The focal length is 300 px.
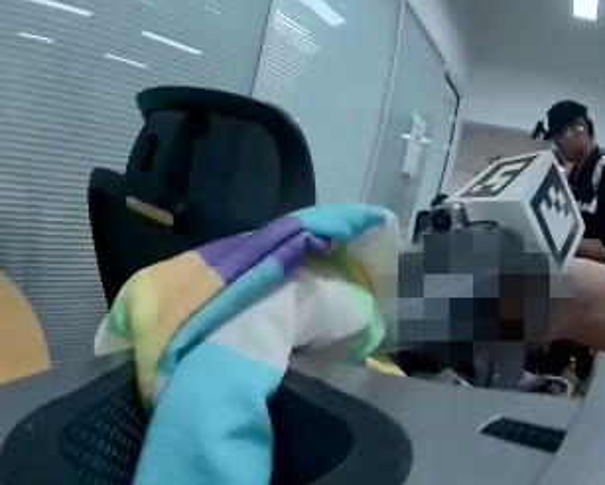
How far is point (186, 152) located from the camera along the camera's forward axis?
0.340m

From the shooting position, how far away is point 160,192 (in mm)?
309

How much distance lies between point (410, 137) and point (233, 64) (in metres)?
1.764

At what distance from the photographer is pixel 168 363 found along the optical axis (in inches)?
3.06

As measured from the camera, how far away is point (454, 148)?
11.119ft

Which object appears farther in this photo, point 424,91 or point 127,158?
point 424,91

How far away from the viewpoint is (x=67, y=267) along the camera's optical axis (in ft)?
2.386

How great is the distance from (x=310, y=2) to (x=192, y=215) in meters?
1.281

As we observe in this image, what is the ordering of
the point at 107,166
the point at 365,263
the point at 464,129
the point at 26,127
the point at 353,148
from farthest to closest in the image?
the point at 464,129, the point at 353,148, the point at 107,166, the point at 26,127, the point at 365,263

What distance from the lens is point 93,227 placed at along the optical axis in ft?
1.504

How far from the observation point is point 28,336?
1.033 ft

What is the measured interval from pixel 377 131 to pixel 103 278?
5.871 ft

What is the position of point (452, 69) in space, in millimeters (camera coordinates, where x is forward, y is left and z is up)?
(2701, -1566, 1579)

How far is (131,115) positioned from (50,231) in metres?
0.434

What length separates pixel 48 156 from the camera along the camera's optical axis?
0.572 metres

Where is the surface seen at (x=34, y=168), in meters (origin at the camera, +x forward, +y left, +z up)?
(0.552, 0.693, 0.185)

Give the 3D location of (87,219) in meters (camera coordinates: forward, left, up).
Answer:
(0.726, 0.629, 0.054)

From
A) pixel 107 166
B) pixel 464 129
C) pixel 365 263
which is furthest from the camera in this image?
pixel 464 129

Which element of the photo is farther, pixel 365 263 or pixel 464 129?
pixel 464 129

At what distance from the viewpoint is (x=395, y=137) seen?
82.22 inches

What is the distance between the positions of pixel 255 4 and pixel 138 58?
52.4 centimetres

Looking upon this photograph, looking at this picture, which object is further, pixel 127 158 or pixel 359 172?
pixel 359 172

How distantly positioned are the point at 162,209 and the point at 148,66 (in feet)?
2.213
